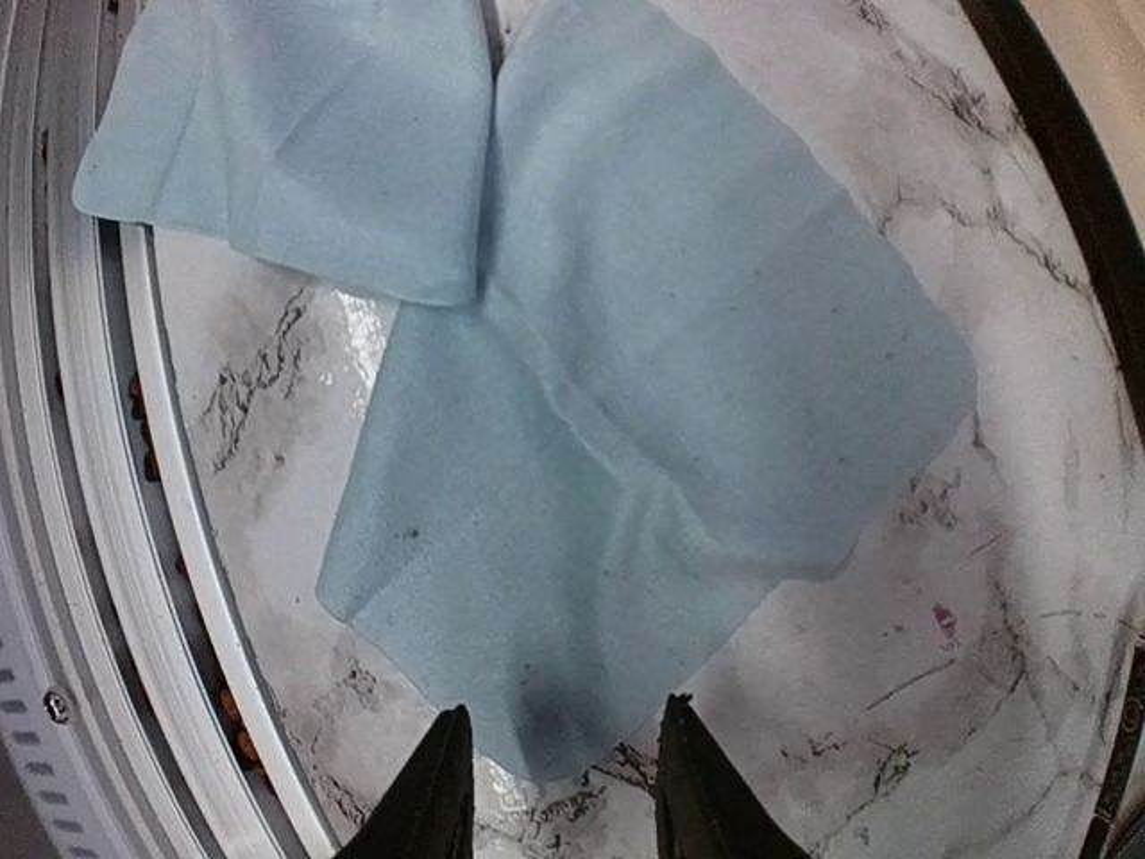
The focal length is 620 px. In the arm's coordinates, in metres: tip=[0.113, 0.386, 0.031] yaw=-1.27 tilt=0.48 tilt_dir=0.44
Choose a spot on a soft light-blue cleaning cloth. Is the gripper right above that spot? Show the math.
Soft light-blue cleaning cloth: pixel (308, 133)
Spot straight below the gripper: (571, 692)
Offset right in the image ≈ -0.053 m
Offset up in the image ≈ 0.114 m
Image right, in the arm's axes = (cos(yaw), sin(yaw)) = (cos(-1.27), sin(-1.27)) = (0.296, -0.955)
Image up, in the arm's axes = (-sin(yaw), cos(yaw)) = (0.955, 0.296)
Move = offset right · image right + offset up · image up = -0.053 · (0.296, -0.955) + 0.114 · (0.955, 0.296) = (0.093, 0.084) m
Goal = tip + move = (0.113, 0.386) + (0.093, 0.084) = (0.206, 0.470) m
Length of the move = √(0.093² + 0.084²) = 0.125 m
Lined up (within 0.02 m)? 0.125 ≥ 0.02, so no
